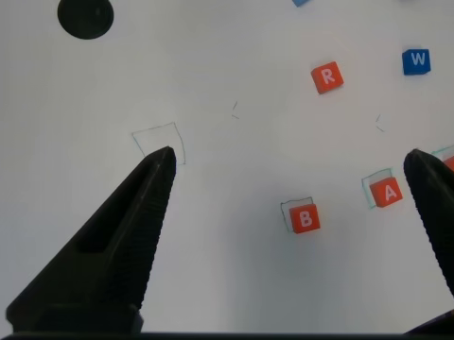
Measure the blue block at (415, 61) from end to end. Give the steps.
Real size ≈ 3.4 cm
Edge pixels: (403, 63), (430, 60)
Size in the image = √((430 - 403)² + (63 - 60)²) = 27 px
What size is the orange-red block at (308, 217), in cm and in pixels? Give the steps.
Real size ≈ 3.3 cm
Edge pixels: (291, 221), (318, 215)
Size in the image = √((318 - 291)² + (221 - 215)²) = 28 px
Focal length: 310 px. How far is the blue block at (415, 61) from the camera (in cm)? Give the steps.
Depth = focal length · real size / size in the image = 310 · 3.4 / 27 = 39.0 cm
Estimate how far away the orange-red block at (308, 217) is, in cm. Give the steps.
Depth = focal length · real size / size in the image = 310 · 3.3 / 28 = 36.5 cm
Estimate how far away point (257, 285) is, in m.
0.36
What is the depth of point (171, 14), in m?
0.36
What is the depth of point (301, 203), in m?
0.37
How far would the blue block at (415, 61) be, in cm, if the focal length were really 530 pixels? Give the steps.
Depth = focal length · real size / size in the image = 530 · 3.4 / 27 = 66.7 cm
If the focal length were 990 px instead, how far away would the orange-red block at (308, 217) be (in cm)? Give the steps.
Depth = focal length · real size / size in the image = 990 · 3.3 / 28 = 116.7 cm
